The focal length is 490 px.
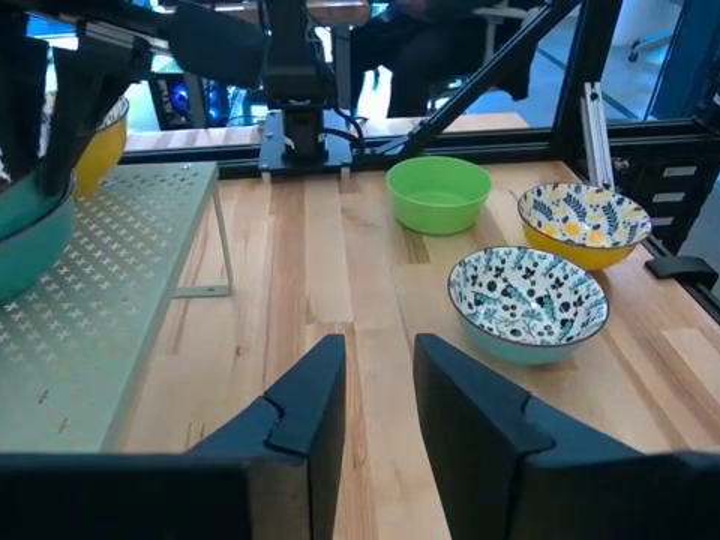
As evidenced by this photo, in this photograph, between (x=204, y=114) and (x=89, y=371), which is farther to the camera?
(x=204, y=114)

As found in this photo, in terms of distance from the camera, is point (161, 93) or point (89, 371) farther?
point (161, 93)

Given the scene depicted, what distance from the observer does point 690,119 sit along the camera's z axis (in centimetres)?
75.3

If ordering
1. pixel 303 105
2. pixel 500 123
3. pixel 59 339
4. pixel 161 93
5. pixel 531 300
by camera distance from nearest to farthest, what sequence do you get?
pixel 59 339, pixel 531 300, pixel 303 105, pixel 500 123, pixel 161 93

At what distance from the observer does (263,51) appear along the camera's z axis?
0.761ft

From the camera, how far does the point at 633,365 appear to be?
406 millimetres

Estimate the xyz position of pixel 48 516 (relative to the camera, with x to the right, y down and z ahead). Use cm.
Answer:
(-2.4, 1.9, 3.5)

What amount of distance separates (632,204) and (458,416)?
0.501m

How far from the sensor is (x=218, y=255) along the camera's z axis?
530mm

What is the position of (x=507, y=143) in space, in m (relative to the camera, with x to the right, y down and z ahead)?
(0.213, -0.184, 0.715)

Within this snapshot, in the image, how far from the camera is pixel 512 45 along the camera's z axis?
0.604m

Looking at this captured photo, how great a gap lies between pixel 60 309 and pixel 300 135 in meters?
0.450

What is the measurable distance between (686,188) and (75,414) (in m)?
0.831

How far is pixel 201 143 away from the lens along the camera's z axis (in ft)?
2.508

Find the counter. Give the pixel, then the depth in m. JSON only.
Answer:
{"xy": [335, 270], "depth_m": 0.509}

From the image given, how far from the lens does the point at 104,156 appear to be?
342 millimetres

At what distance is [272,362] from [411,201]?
0.233 meters

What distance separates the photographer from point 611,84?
3324 mm
